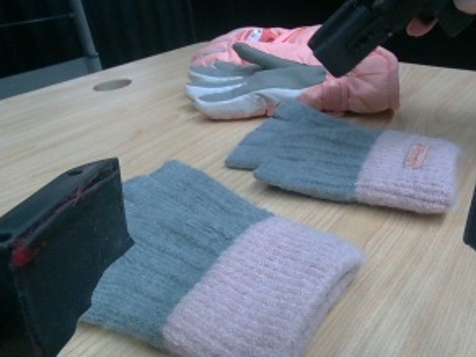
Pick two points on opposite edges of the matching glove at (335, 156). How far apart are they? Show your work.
Physical size ≈ 15.1 cm
Opposite edges: (247, 134), (456, 188)
Size in pixels = √((456 - 247)² + (188 - 134)²) = 216 px
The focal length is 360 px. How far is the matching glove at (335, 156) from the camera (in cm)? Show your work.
Distance = focal length × physical size / size in pixels = 360 × 15.1 / 216 = 25.2 cm
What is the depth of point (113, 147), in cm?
30.6
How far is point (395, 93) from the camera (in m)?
0.296
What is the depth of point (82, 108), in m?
0.401
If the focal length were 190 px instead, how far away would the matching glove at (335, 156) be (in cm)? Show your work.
Distance = focal length × physical size / size in pixels = 190 × 15.1 / 216 = 13.3 cm
